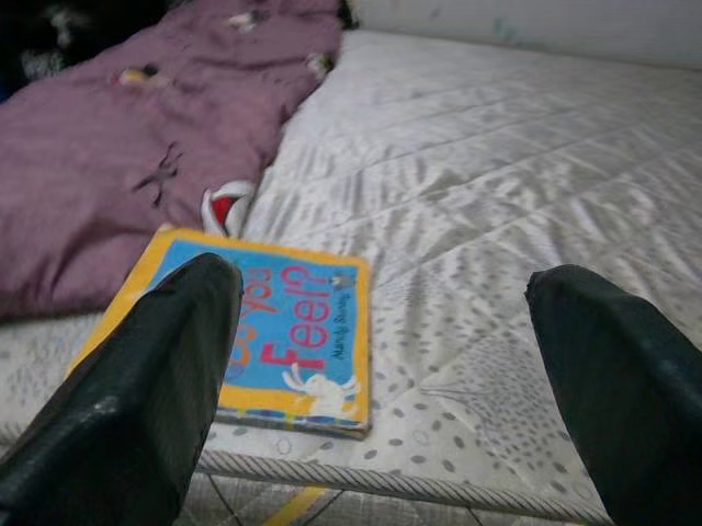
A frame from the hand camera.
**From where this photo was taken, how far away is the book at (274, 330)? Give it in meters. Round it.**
0.32

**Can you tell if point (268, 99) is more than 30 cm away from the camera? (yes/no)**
Yes.

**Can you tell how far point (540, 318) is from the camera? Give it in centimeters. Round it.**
10

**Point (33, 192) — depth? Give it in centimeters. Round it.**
34

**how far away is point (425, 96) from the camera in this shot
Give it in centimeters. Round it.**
84

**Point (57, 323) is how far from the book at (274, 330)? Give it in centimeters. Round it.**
16

